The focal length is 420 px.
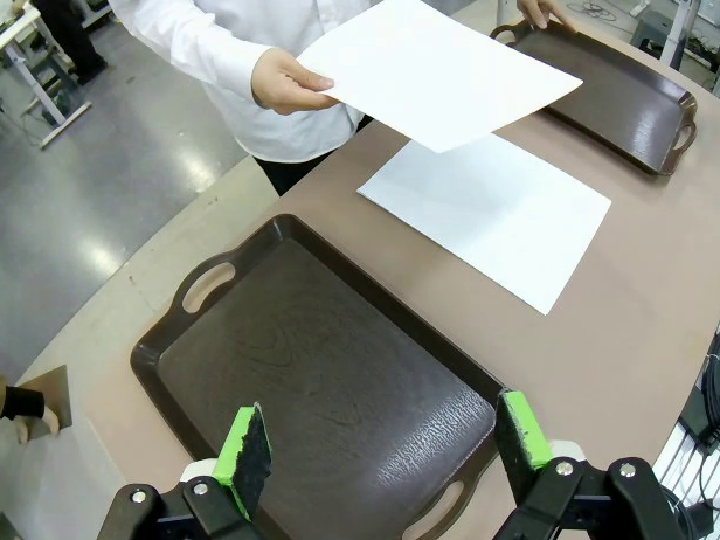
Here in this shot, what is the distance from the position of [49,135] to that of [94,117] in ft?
1.215

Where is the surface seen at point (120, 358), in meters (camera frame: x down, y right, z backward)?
(0.118, -0.321, -0.500)

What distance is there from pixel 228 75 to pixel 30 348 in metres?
1.735

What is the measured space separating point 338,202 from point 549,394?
1.188 ft

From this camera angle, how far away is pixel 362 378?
45.2cm

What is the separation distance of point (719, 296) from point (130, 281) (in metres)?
1.795

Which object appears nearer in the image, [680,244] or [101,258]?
[680,244]

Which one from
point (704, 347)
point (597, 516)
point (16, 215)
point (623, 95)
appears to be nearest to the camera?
point (597, 516)

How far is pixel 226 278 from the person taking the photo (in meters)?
0.524

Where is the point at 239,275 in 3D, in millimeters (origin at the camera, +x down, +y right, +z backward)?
(6, -154, -526)

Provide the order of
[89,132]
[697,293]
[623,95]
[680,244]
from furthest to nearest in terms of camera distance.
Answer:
[89,132] > [623,95] > [680,244] > [697,293]

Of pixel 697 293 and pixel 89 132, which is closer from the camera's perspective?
pixel 697 293

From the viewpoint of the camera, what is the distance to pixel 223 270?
1.717ft

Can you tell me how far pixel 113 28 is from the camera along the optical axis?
2.735 m

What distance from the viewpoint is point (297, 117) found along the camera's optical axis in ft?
2.211

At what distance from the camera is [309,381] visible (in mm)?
457

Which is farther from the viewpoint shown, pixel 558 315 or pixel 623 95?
pixel 623 95

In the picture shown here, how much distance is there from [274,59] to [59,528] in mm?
1705

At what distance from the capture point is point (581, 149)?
575mm

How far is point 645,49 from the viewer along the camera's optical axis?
177.6cm

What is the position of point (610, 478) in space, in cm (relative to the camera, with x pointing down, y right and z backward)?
(4.9, 5.9, -7.9)

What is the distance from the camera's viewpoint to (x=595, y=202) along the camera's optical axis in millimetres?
530
